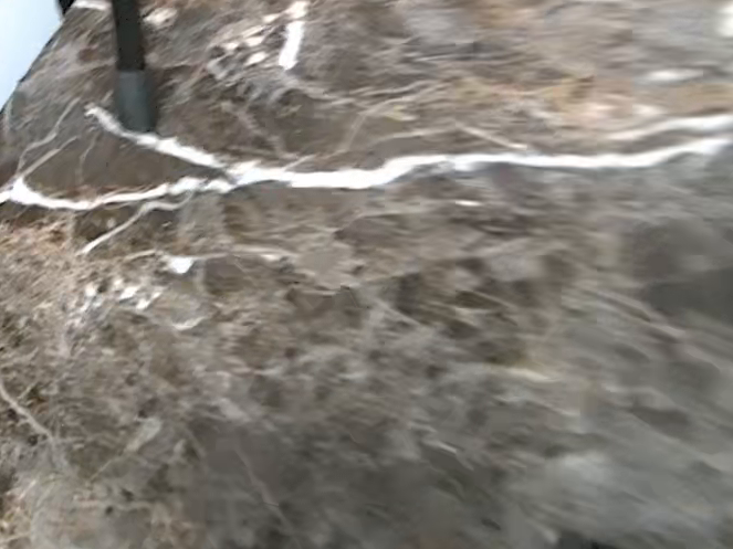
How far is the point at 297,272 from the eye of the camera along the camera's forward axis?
23.8 centimetres

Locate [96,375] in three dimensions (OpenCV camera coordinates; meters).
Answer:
(-0.086, 0.030, 0.229)

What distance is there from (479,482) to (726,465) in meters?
0.05

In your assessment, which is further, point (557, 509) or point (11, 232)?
point (11, 232)

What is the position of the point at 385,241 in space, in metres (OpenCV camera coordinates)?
(0.004, -0.010, 0.238)

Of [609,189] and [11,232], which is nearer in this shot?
[609,189]

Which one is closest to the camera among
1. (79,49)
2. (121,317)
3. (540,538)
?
(540,538)

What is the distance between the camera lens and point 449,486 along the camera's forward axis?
0.649 feet

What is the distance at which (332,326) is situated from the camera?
0.23 meters

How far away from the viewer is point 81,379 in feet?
0.75

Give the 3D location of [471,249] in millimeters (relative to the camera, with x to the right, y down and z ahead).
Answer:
(28, -8, 231)

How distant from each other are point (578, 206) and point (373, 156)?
0.211 feet

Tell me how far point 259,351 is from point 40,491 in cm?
7.4

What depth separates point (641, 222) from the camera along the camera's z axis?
22.7cm

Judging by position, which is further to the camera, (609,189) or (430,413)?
(609,189)

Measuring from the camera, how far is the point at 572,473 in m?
0.20

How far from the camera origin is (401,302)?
0.23 metres

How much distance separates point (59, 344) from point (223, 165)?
0.272 feet

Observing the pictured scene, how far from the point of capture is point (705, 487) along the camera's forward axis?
191 millimetres

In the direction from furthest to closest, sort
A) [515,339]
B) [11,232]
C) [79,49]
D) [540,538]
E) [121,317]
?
[79,49], [11,232], [121,317], [515,339], [540,538]

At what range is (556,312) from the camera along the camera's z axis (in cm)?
21.7

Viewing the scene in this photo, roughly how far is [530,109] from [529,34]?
0.112ft

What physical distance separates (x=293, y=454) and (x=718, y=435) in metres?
0.10
